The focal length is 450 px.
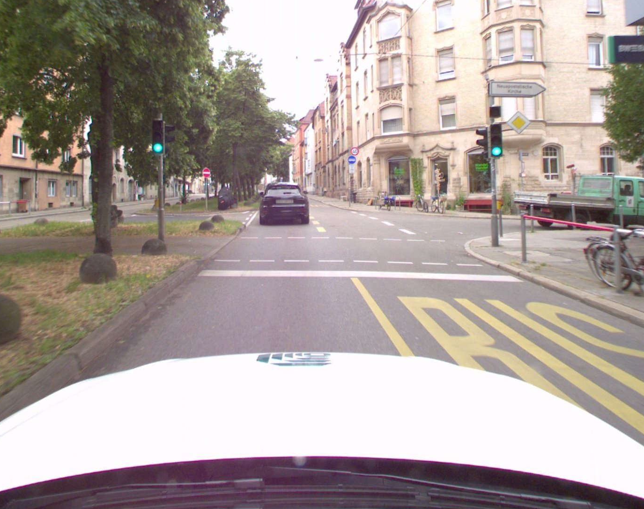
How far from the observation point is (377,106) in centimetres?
3156

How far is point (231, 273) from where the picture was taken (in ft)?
25.7

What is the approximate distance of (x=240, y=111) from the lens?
30.1 meters

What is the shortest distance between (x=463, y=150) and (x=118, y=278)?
2656 cm

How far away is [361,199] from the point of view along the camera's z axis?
125 ft

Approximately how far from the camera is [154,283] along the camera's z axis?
6.31 metres

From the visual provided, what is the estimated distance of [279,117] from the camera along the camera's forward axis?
27.8 meters

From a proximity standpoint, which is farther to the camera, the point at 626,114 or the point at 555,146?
the point at 555,146

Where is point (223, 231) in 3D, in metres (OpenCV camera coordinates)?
(-3.07, -0.72, 13.84)

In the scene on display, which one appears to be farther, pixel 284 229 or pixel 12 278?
pixel 284 229

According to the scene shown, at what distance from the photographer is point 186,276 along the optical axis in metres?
7.43

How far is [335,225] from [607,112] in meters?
9.38

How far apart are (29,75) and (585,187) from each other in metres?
19.6

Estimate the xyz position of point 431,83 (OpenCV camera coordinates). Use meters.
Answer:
(7.41, -11.44, 30.05)

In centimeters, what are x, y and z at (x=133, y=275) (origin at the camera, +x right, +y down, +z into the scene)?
(-265, 29, 629)

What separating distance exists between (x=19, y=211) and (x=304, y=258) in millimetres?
28809

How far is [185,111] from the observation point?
11.5 meters

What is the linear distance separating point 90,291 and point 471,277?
598cm

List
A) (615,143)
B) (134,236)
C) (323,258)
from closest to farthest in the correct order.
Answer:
1. (323,258)
2. (134,236)
3. (615,143)

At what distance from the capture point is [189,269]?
7.71 m

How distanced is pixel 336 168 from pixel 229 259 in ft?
154

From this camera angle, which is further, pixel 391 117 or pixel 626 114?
pixel 391 117

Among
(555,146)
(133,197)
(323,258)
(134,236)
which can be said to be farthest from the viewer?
(133,197)
